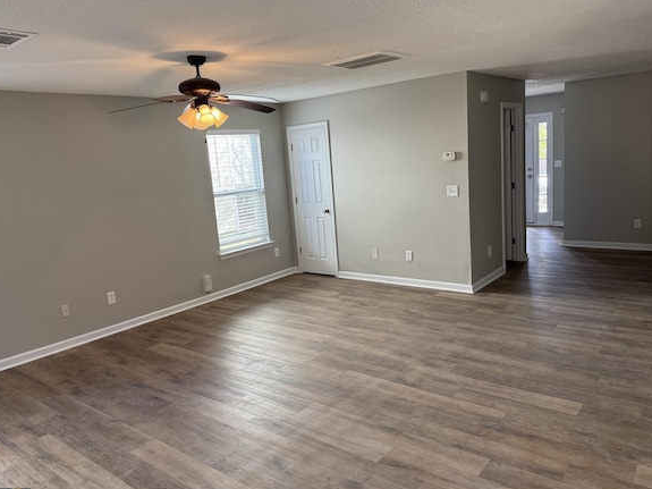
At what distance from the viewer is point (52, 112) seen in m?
4.48

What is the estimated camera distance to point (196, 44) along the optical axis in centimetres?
313

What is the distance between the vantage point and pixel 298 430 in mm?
3028

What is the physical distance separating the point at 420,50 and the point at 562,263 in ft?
13.1

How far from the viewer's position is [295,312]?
5.35 metres

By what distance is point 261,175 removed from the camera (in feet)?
21.6

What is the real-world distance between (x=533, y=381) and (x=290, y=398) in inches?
65.9

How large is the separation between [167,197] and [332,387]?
306cm

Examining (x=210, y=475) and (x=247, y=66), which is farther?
(x=247, y=66)

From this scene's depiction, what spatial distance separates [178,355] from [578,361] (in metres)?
3.25

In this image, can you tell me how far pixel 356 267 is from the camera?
257 inches

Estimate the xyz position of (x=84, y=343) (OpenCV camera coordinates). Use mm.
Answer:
(-2373, 969, 4780)

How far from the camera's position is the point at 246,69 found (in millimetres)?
4091

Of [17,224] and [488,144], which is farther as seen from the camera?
[488,144]

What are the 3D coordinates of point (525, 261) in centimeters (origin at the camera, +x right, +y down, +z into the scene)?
(273, 23, 684)

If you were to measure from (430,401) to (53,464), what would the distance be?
7.63 ft

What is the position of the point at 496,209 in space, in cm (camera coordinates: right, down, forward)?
(206, -43, 605)

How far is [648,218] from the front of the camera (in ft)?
22.4

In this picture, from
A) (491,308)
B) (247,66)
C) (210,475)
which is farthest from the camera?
(491,308)

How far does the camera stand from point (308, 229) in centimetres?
694

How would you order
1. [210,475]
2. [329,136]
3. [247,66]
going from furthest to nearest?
[329,136] > [247,66] > [210,475]

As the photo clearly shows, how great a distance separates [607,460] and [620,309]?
2.56 metres

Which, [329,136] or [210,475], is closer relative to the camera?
[210,475]
